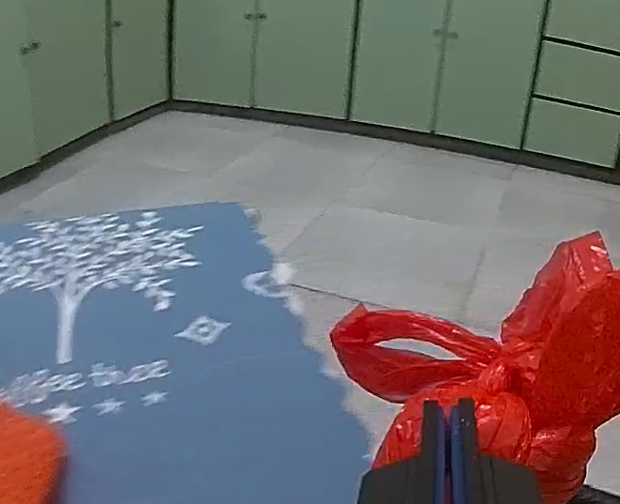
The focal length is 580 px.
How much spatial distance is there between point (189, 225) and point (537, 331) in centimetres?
39.5

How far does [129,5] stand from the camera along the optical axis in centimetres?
220.9

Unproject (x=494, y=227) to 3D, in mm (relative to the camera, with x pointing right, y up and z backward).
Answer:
(543, 74, -1633)

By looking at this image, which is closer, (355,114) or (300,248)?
(300,248)

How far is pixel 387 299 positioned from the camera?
1.314 meters

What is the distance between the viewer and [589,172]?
6.582 feet

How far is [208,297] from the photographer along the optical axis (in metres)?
0.402

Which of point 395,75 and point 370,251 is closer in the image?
point 370,251

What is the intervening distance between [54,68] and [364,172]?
1.241 meters

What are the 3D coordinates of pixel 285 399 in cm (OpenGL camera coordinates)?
(-1.5, -8.2, -31.6)

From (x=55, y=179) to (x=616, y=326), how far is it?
82.32 inches

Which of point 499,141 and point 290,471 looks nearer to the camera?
point 290,471

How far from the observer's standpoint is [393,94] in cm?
221.9

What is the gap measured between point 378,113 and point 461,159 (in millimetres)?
392

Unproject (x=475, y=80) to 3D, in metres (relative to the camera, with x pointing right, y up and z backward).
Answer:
(0.608, 0.661, -2.054)

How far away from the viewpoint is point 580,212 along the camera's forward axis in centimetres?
175.0

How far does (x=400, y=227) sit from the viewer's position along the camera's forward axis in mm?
1627

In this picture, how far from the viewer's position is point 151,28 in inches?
94.10

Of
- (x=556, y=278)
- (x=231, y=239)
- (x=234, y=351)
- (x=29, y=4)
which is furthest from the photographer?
(x=29, y=4)

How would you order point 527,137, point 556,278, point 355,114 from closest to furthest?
point 556,278 → point 527,137 → point 355,114

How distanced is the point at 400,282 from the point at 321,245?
26.4cm

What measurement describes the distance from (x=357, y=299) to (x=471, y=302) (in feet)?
0.869

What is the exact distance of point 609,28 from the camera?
1745mm
